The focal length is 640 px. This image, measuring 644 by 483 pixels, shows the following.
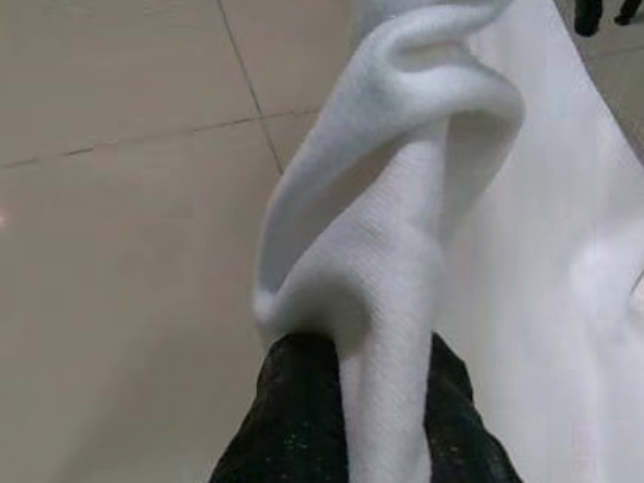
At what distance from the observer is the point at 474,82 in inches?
2.89

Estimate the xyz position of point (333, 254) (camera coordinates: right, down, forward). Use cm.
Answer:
(0.1, 0.1, 7.0)

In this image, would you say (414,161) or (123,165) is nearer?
(414,161)

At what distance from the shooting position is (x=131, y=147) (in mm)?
935

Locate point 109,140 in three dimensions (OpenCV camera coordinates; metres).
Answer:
(-0.316, -0.148, 0.940)

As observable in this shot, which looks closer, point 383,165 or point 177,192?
point 383,165

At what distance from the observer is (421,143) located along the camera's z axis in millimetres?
70

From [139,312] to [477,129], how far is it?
0.768m

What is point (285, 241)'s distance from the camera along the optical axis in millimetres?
87

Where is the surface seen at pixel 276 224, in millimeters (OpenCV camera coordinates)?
(-6, -2, 86)

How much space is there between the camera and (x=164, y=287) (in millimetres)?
818

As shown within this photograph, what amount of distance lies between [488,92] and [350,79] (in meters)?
0.016

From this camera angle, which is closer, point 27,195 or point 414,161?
point 414,161

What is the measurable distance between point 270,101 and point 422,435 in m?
0.981

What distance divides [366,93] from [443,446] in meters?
0.039

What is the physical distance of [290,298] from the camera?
77 millimetres

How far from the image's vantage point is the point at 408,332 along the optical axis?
0.062m

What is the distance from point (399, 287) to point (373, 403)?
12 millimetres

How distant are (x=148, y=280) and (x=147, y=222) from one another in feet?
0.295

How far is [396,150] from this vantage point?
7.1 cm

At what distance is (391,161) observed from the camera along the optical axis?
0.231 ft
